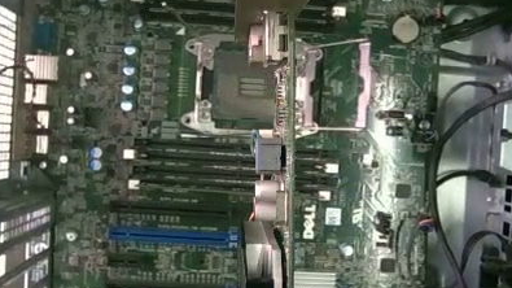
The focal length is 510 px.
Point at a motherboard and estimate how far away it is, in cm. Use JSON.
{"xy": [157, 110], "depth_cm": 38.1}
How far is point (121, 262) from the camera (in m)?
0.385
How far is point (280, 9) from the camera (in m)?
0.146
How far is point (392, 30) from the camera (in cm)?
38.6
